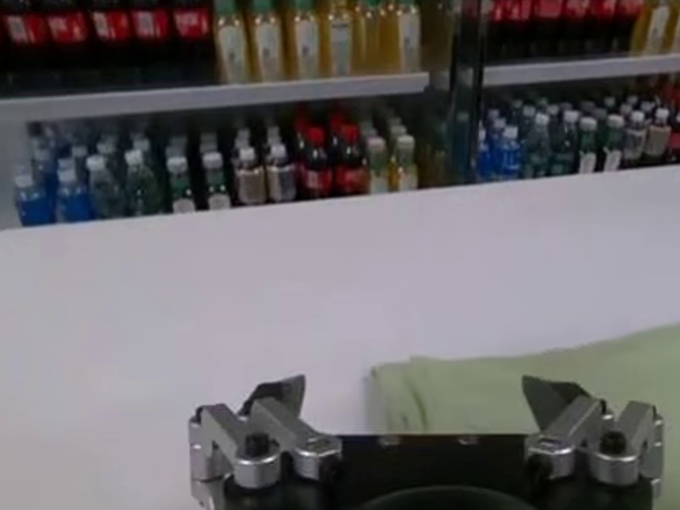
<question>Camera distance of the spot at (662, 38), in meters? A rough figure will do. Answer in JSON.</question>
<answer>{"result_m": 1.24}</answer>
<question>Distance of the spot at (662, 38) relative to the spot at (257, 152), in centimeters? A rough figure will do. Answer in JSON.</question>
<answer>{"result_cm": 101}</answer>
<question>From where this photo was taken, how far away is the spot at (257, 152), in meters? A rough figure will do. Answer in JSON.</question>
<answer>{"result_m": 1.23}</answer>
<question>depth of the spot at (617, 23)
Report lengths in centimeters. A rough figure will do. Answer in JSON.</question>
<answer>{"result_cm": 121}</answer>
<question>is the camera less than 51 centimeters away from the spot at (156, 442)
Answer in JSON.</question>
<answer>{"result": true}</answer>
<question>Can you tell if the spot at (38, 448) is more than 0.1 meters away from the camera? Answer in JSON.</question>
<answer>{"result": true}</answer>
